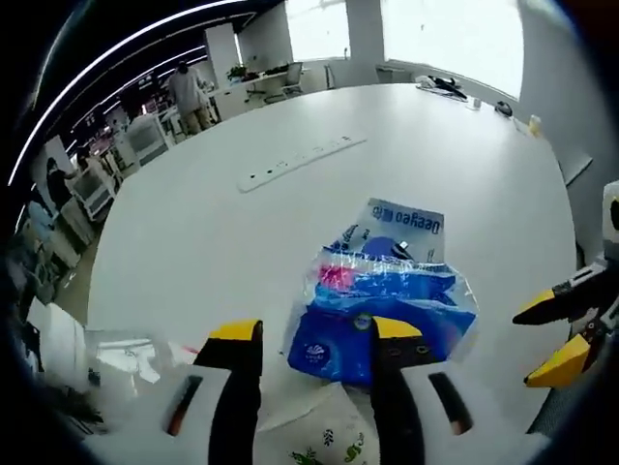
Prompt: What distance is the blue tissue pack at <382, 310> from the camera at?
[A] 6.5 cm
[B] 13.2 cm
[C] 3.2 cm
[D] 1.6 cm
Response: B

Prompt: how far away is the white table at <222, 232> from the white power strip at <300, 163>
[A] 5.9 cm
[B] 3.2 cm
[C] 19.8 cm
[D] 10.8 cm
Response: C

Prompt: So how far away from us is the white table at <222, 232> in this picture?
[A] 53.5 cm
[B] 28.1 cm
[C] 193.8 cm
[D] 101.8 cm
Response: B

